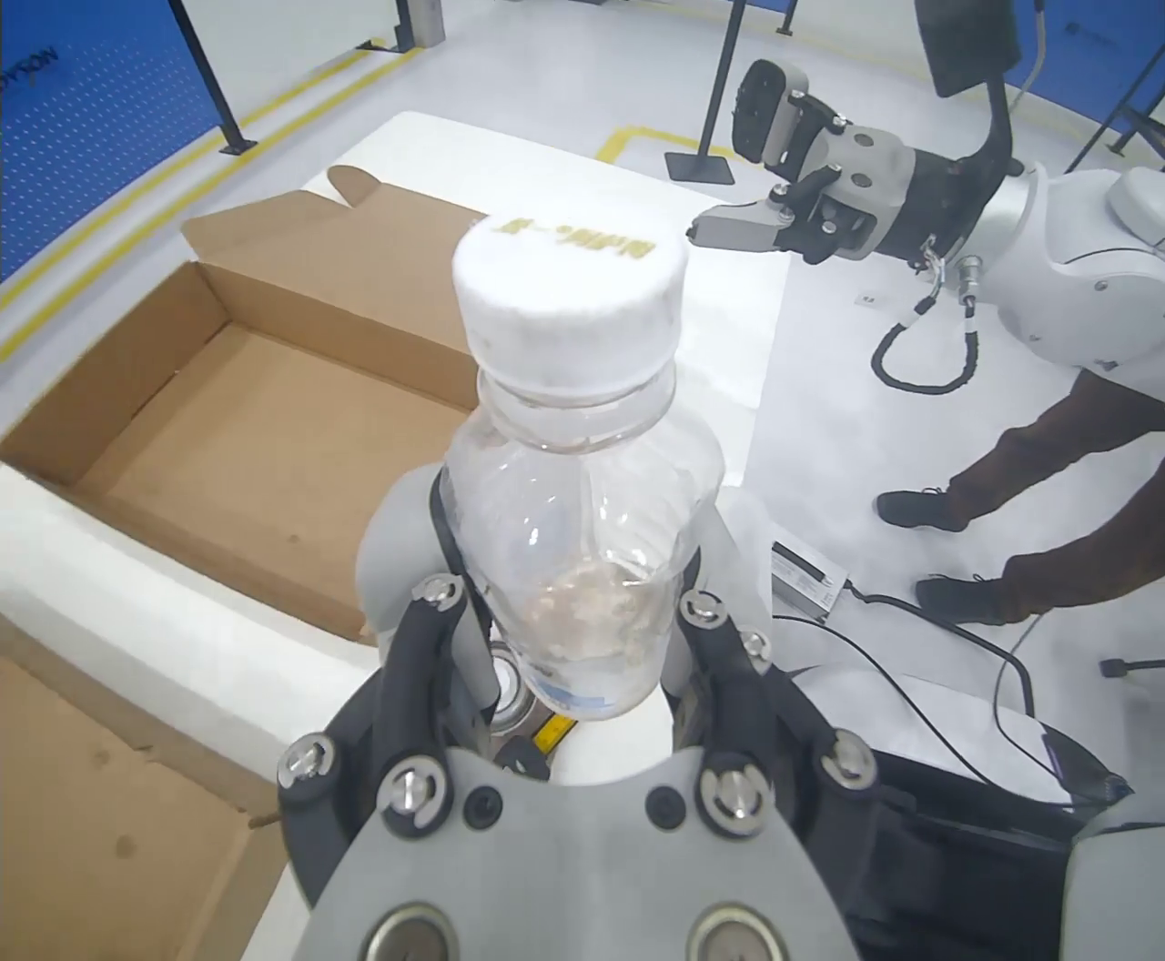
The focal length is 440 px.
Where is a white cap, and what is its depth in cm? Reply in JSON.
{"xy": [568, 311], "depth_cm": 6.1}
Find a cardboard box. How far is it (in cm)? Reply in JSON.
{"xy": [240, 425], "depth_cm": 36.0}
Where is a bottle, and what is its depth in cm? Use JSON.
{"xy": [576, 485], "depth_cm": 8.7}
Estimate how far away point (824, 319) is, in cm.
149.1
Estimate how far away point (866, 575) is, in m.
1.08
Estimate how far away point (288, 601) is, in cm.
30.3
